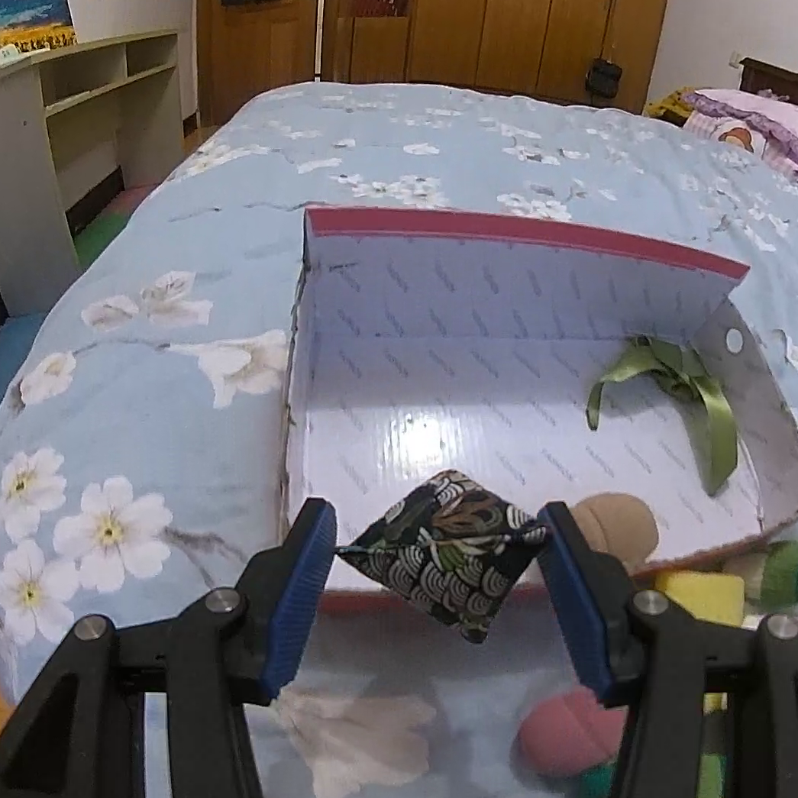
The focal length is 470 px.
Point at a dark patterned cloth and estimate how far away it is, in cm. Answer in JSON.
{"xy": [453, 544], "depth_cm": 10.7}
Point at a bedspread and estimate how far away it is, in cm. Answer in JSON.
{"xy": [130, 469], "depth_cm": 20.5}
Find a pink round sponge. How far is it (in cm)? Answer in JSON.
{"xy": [567, 735], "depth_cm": 14.0}
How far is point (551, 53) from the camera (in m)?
2.281
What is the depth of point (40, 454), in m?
0.198
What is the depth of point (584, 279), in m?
0.264
